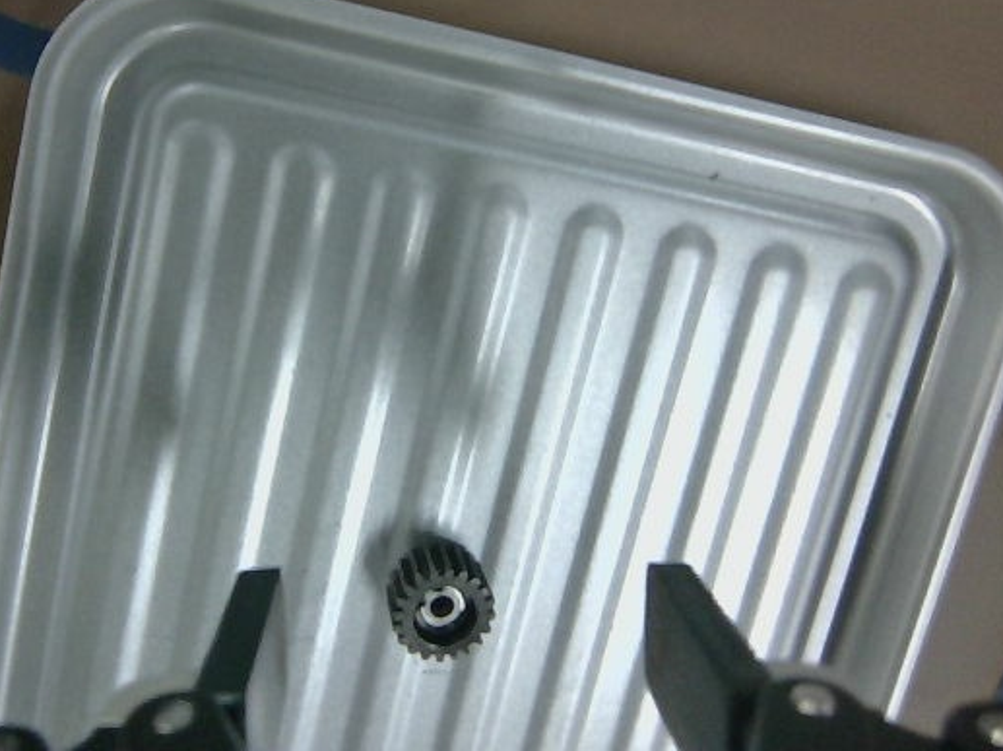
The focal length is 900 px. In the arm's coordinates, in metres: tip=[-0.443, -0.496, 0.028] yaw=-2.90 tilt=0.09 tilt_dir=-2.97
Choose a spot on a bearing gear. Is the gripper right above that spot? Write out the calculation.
Bearing gear: at (441, 604)
Where the gripper would land: (444, 555)
Error right in the image ≈ 0.000 m
Error up in the image ≈ -0.011 m
Image right, in the arm's axes = (cos(yaw), sin(yaw)) = (cos(-2.90), sin(-2.90)) = (-0.971, -0.239)
Image up, in the arm's axes = (-sin(yaw), cos(yaw)) = (0.239, -0.971)
Move = error right · image right + error up · image up = 0.000 · (-0.971, -0.239) + (-0.011) · (0.239, -0.971) = (-0.003, 0.011) m
Goal = tip + move = (-0.443, -0.496) + (-0.003, 0.011) = (-0.446, -0.485) m
Length of the move = √((-0.003)² + 0.011²) = 0.011 m
Lined up (within 0.02 m)? 0.011 < 0.02, so yes
